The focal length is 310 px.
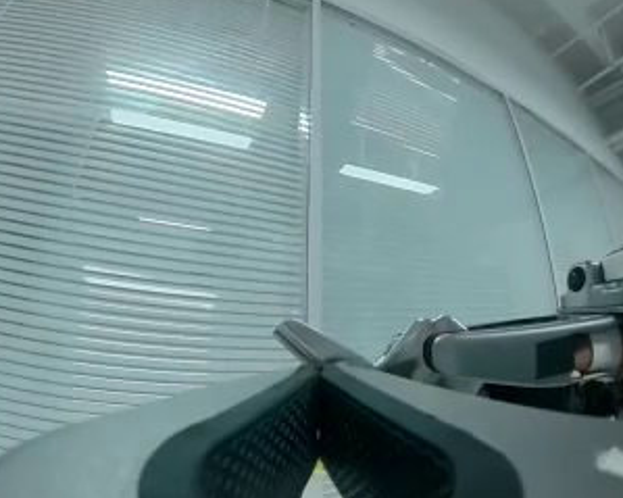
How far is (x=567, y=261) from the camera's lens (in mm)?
1205

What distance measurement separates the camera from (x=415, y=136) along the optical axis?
3.126ft

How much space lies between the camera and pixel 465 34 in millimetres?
1346

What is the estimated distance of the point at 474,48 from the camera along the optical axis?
133.3 cm

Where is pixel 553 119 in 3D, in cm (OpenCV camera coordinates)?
(150.2, -77.0, 156.3)

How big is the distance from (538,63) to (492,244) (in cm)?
184.8

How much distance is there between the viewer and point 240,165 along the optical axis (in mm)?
696

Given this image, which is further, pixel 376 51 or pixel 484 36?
pixel 484 36

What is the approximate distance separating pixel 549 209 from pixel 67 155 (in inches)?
68.72

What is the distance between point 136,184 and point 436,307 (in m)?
0.789

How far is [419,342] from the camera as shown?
6.83 inches

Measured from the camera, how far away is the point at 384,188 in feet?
2.754

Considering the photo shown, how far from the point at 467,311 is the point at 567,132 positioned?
169.8 cm

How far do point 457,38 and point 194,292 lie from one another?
1.642 metres

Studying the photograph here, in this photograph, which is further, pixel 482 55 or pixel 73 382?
pixel 482 55

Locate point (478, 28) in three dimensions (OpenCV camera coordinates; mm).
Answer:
(984, -1271, 1448)

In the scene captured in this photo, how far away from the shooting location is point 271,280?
2.172ft

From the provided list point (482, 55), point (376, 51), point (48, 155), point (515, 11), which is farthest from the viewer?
point (515, 11)

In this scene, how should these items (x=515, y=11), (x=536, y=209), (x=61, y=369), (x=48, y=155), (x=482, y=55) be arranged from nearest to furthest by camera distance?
(x=61, y=369) → (x=48, y=155) → (x=536, y=209) → (x=482, y=55) → (x=515, y=11)

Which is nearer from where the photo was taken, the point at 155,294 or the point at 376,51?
the point at 155,294

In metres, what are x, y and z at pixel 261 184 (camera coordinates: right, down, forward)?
(-0.116, -0.149, 0.706)

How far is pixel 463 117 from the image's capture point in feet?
3.644

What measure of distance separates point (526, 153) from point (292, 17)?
1.180 metres
